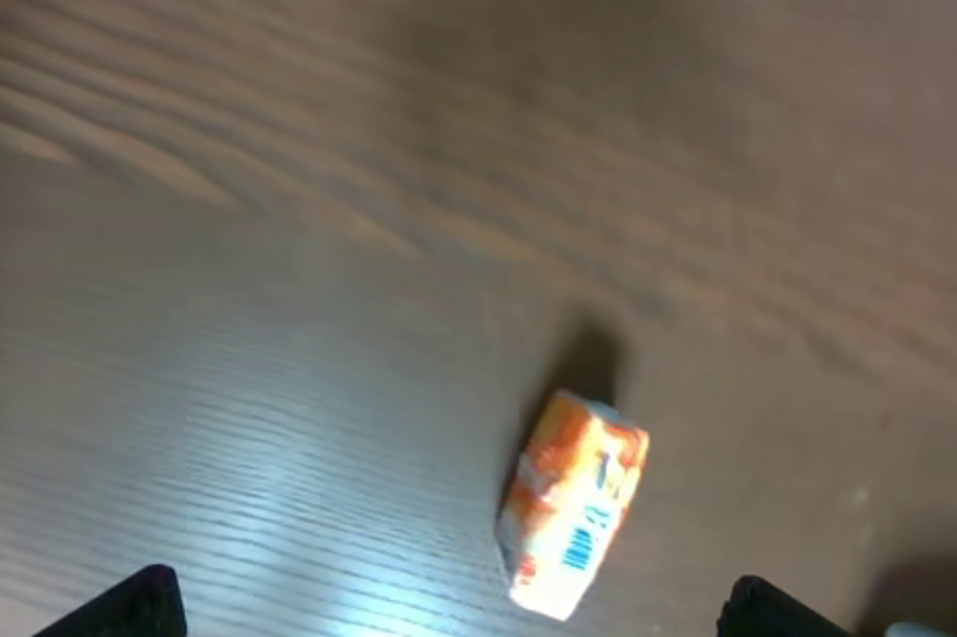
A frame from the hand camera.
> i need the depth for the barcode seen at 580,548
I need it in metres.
It's roughly 0.238 m from the lens.
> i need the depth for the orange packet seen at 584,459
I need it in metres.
It's roughly 0.236 m from the lens.
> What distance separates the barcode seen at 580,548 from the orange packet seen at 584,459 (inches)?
About 1.3 in.
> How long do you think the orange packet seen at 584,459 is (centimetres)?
Somewhere around 7.6 cm.
